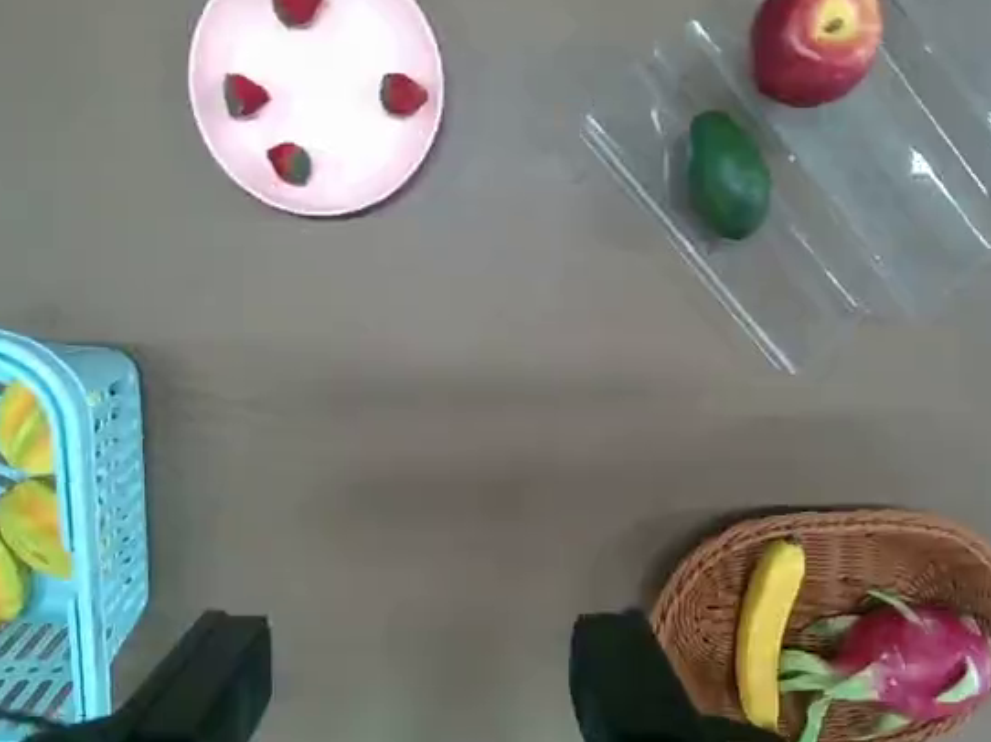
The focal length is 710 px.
Query: the green fruit located at column 728, row 174 how wide
Answer in inches. Digits only.
Result: 2.3
Query: Figure out the length of the green fruit located at column 728, row 174. Answer in inches. Digits only.
Result: 3.5
Query: Estimate the camera's range to the green fruit located at column 728, row 174. Answer in inches. Digits only.
Result: 20.5
